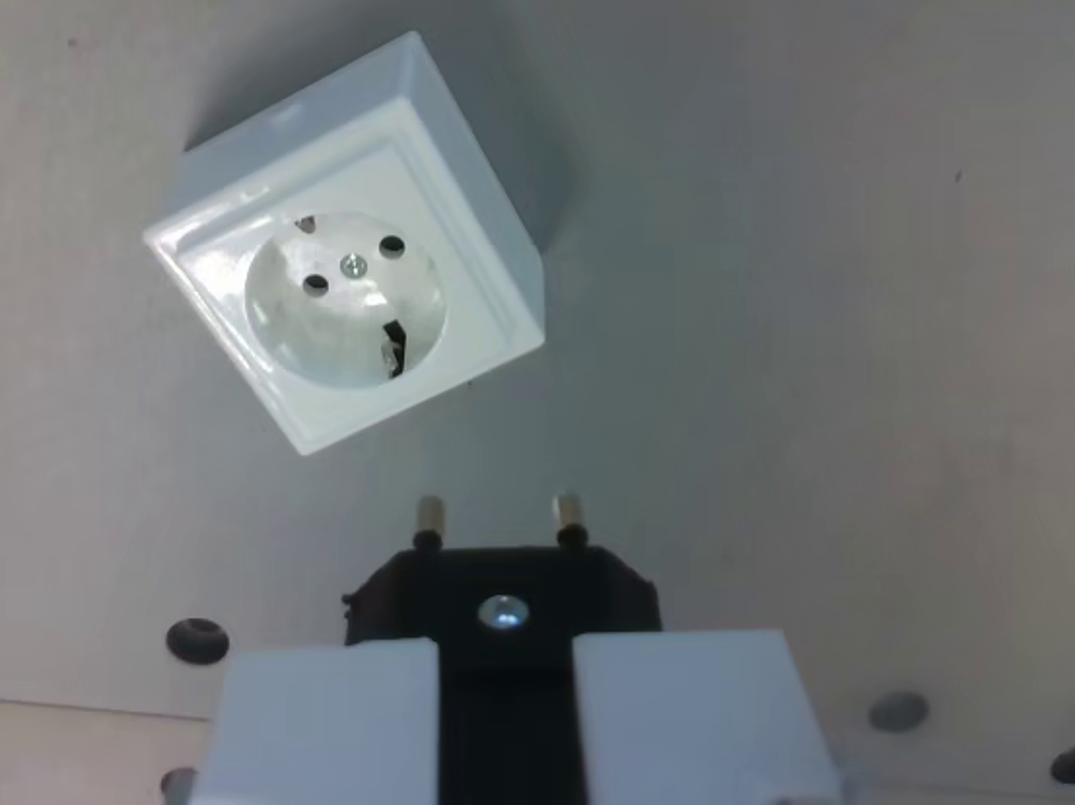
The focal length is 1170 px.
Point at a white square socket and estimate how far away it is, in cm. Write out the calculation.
Position in the image: (348, 245)
Endpoints: (266, 109), (425, 399)
Apparent size = sqrt((425 - 266)^2 + (399 - 109)^2) = 331 px
Real size ≈ 7.4 cm
Distance = focal length * real size / apparent size = 1170 * 7.4 / 331 = 26.2 cm
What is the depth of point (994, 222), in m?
0.285
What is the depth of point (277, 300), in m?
0.248
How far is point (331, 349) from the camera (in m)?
0.253
